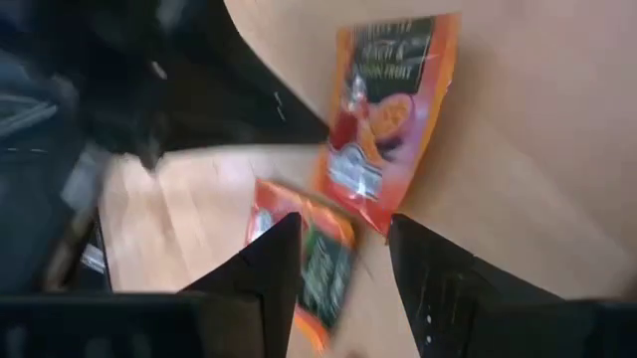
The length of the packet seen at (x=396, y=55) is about 8 centimetres.
